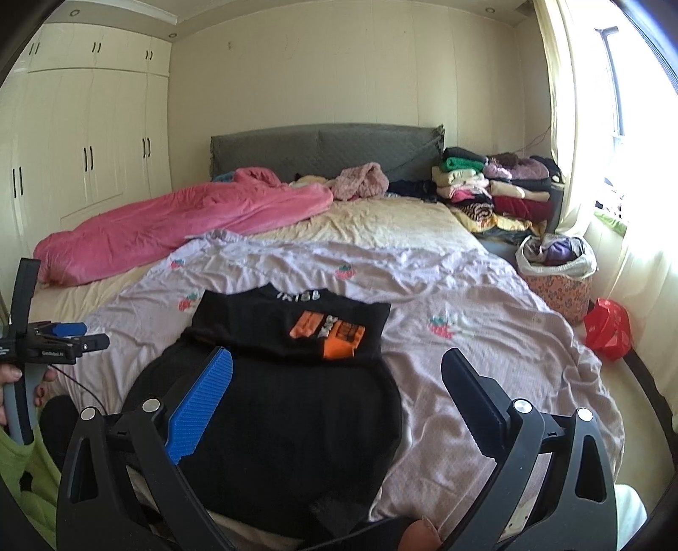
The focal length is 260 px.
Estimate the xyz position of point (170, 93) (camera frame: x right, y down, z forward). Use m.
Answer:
(-1.939, -2.156, 1.985)

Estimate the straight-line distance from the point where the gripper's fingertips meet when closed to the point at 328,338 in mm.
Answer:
293

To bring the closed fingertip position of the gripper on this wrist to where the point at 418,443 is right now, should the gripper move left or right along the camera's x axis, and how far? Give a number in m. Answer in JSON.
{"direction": "right", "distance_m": 0.097}

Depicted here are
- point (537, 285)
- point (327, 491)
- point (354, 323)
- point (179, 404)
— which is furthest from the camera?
point (537, 285)

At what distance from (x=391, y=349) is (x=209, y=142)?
9.250ft

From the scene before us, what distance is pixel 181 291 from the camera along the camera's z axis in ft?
1.92

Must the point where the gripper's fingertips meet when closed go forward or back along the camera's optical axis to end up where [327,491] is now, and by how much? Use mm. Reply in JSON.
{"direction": "forward", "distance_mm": 85}

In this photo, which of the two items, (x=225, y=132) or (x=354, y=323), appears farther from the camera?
(x=225, y=132)

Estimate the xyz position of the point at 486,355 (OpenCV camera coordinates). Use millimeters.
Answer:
(257, 133, 380)

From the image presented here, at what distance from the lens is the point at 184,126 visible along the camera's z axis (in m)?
2.18

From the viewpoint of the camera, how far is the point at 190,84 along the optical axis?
1.95m

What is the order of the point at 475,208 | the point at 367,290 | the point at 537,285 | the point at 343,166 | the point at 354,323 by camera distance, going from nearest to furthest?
the point at 354,323
the point at 367,290
the point at 537,285
the point at 475,208
the point at 343,166

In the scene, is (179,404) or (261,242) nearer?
(179,404)

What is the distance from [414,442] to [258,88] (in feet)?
9.41

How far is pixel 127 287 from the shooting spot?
62.6 centimetres

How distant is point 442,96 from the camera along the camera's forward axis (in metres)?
1.86

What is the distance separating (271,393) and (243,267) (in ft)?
1.43

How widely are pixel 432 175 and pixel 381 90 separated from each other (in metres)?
0.97

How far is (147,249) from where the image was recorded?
0.84 meters

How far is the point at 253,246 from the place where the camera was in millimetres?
877

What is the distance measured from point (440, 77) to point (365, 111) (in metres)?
0.85

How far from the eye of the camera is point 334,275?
657mm

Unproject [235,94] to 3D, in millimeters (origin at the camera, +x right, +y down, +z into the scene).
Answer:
(-1035, -1887, 2035)

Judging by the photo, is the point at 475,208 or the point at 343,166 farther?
the point at 343,166

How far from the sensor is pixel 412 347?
0.42m

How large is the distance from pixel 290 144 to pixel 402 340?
2147 mm

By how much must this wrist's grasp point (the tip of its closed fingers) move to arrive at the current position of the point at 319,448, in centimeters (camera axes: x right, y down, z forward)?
(-2.1, 16.5, 13.2)
